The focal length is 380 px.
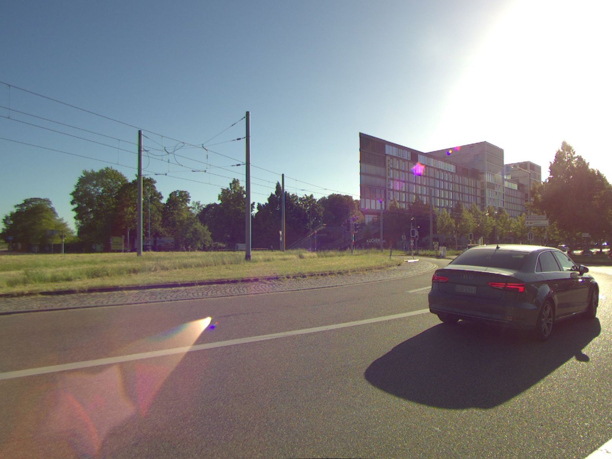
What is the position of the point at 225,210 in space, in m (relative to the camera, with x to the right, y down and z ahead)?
(-13.84, -3.13, 66.34)

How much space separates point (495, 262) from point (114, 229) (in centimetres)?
8612

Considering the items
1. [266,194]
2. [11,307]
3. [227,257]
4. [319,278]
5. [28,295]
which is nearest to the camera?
[11,307]

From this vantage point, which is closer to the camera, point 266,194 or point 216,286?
point 216,286

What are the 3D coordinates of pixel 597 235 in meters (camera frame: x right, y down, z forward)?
(50.98, 1.08, 62.70)

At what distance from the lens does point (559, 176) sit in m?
47.7

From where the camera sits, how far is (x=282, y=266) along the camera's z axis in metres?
14.7

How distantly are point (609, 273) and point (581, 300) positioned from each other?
37.9 feet

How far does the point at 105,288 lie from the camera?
1006 centimetres

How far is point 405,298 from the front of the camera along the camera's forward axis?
8.64 m

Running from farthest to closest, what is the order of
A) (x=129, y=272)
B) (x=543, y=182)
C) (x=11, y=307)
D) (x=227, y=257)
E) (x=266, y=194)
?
1. (x=266, y=194)
2. (x=543, y=182)
3. (x=227, y=257)
4. (x=129, y=272)
5. (x=11, y=307)

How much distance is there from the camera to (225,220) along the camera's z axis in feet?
221

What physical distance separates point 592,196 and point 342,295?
2059 inches

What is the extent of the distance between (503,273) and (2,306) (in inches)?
364

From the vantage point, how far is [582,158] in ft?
160

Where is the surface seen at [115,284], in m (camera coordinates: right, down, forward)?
(-5.07, 1.40, 10.42)

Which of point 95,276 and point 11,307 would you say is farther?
point 95,276

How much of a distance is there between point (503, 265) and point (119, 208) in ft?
272

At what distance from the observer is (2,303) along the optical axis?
809 centimetres

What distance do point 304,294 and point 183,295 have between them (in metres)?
2.83

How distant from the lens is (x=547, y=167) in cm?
4909

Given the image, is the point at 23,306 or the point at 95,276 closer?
the point at 23,306

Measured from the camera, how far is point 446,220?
7230 centimetres
